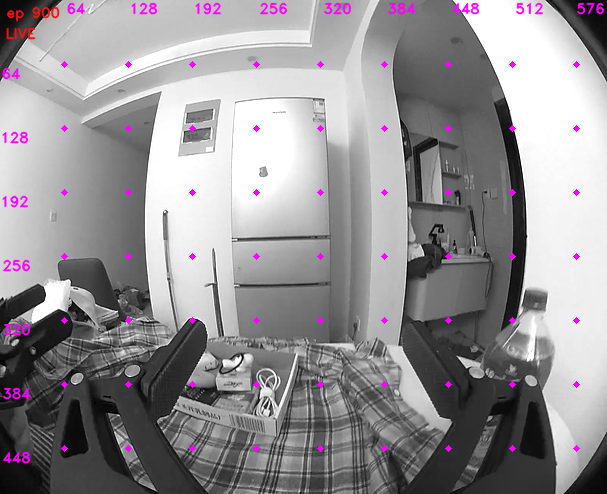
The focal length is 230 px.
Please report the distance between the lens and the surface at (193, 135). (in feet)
5 feet
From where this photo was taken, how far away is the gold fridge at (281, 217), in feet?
4 feet
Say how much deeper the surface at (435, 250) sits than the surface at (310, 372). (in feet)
3 feet
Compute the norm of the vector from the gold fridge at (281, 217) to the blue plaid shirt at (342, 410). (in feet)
3 feet
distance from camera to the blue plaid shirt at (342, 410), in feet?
1 foot
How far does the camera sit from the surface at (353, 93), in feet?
5 feet
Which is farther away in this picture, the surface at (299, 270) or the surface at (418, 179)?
the surface at (418, 179)
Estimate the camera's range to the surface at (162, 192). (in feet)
5 feet
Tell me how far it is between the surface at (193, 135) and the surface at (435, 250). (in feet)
7 feet
